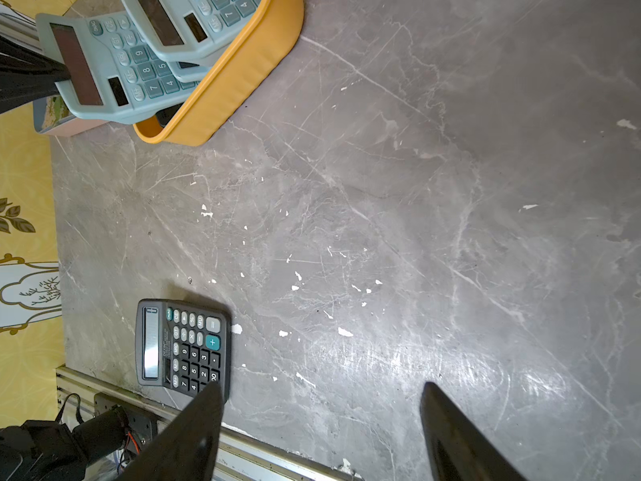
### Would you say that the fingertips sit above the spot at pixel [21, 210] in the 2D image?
No.

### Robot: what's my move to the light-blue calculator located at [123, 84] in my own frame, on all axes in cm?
20.8 cm to the left; 10.0 cm up; 26.7 cm forward.

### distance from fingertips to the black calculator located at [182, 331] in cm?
About 34.0 cm.

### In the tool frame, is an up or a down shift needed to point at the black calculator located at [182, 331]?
Down.

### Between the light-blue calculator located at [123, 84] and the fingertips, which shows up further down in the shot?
The fingertips.

